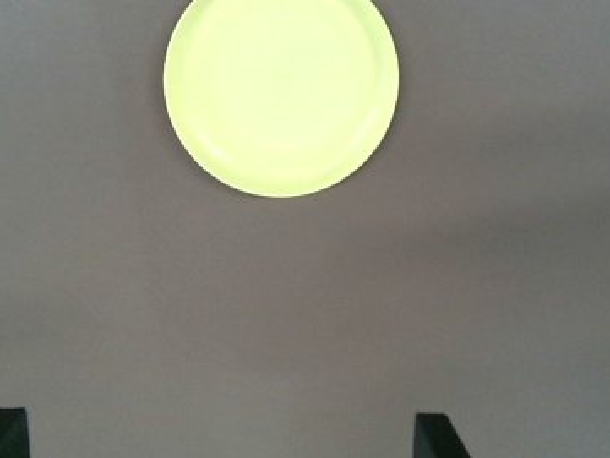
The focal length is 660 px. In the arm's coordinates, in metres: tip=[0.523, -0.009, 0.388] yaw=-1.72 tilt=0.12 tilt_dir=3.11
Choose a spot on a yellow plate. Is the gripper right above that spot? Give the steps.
Yellow plate: at (279, 80)
Going straight down, the gripper lands at: (246, 156)
Gap right in the picture: about 0.028 m
Gap up in the picture: about 0.062 m
Picture right, in the arm's axes = (cos(yaw), sin(yaw)) = (cos(-1.72), sin(-1.72)) = (-0.149, -0.989)
Picture up, in the arm's axes = (-sin(yaw), cos(yaw)) = (0.989, -0.149)
Move = gap right * picture right + gap up * picture up = 0.028 * (-0.149, -0.989) + 0.062 * (0.989, -0.149) = (0.057, -0.037) m
New position = tip + move = (0.523, -0.009) + (0.057, -0.037) = (0.580, -0.046) m
Distance to move = sqrt(0.057^2 + (-0.037)^2) = 0.068 m
Lined up (within 0.02 m)? 0.068 >= 0.02, so no
